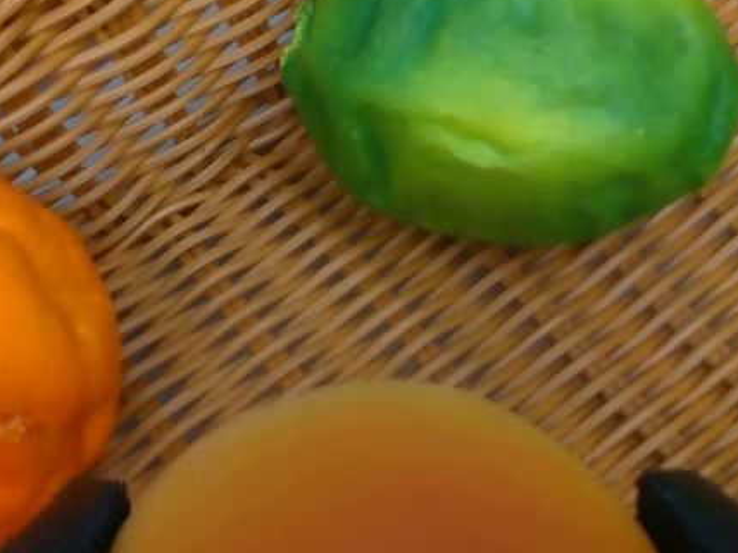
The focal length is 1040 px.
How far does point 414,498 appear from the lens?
0.092 metres

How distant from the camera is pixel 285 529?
9.0 centimetres

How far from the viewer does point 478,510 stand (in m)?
0.091

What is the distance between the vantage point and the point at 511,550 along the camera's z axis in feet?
0.288

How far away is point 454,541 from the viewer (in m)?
0.088

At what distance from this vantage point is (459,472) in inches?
3.79

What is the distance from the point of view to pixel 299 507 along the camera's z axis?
0.304 feet

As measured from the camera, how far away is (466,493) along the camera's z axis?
3.68 inches

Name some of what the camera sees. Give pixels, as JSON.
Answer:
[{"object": "lime", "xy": [516, 62]}]
